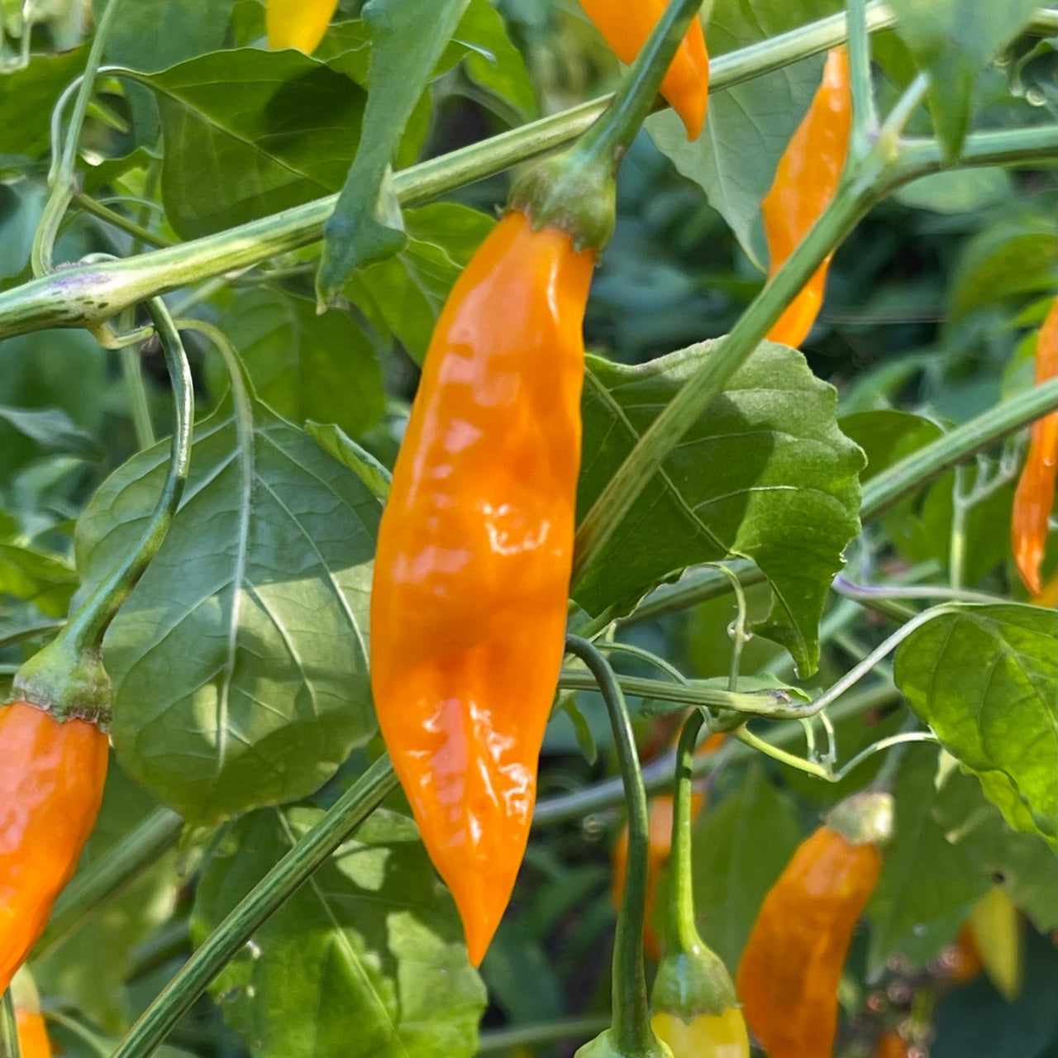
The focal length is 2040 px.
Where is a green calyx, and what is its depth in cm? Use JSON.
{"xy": [569, 199], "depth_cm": 25.3}
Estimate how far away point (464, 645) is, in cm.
25.6
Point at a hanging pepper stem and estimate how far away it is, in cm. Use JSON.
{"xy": [86, 631], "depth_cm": 27.4}
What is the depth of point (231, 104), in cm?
30.9
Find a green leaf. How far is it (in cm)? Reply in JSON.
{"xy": [239, 616], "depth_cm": 31.6}
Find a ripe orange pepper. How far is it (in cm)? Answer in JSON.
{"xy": [483, 559], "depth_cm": 25.3}
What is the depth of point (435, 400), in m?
0.255
